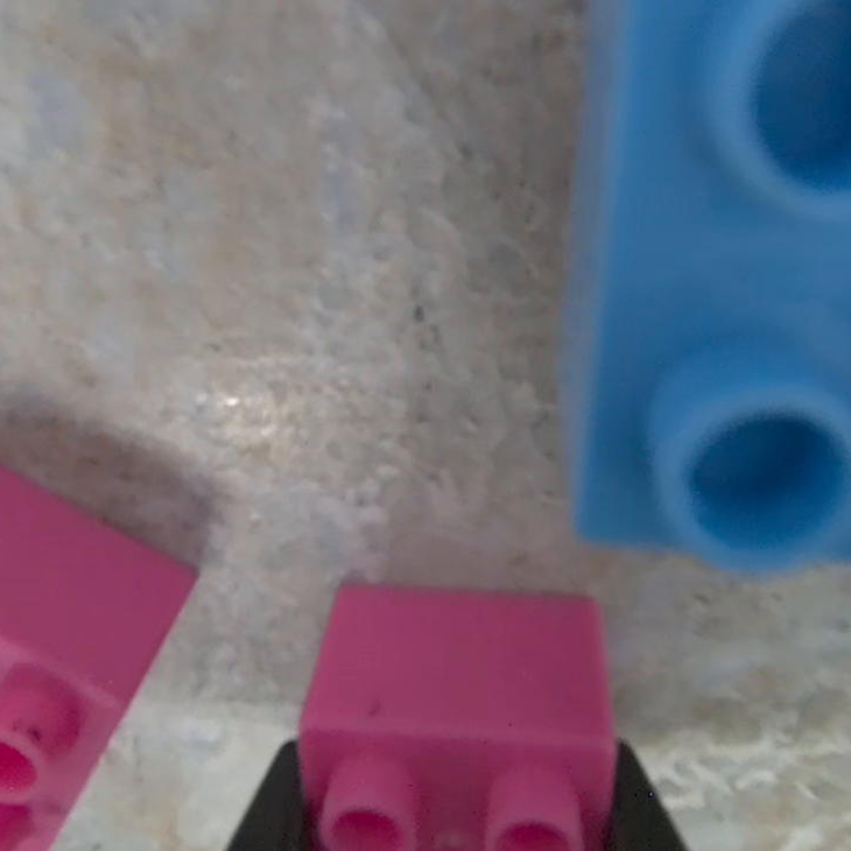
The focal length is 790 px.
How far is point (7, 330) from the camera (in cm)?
8.6
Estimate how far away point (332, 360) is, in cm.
8.4
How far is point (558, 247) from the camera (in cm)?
7.7
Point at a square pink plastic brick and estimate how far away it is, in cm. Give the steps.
Location: (458, 740)
Edges: (303, 777), (611, 794)
Apparent span = √((611 − 303)² + (794 − 777)²) = 308 px
True span ≈ 3.1 cm
Depth = focal length × true span ÷ apparent span = 790 × 3.1 ÷ 308 = 8.0 cm
